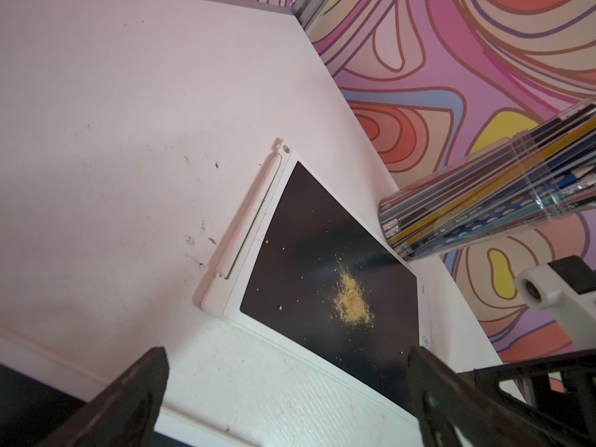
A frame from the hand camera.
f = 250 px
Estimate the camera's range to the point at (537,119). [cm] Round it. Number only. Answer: 33
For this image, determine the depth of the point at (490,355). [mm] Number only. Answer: 402
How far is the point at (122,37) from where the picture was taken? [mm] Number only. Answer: 160
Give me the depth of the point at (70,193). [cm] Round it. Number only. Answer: 11
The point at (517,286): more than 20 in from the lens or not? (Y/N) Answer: N
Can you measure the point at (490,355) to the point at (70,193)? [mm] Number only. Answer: 533
